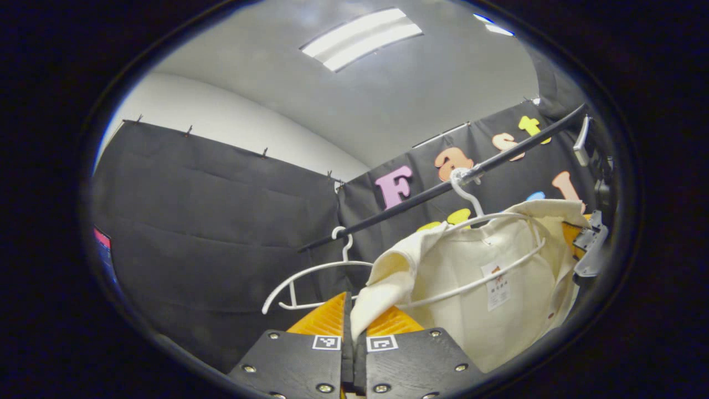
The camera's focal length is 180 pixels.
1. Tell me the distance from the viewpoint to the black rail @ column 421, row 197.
It's 12 inches away.
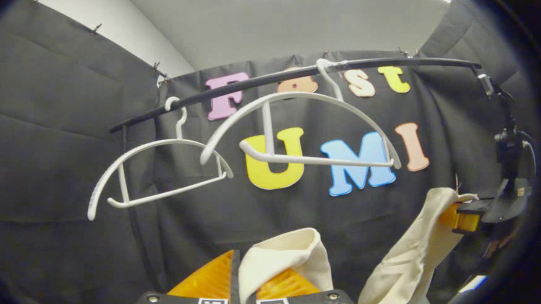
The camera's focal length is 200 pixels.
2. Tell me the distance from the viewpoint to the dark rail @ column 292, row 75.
It's 12 inches away.
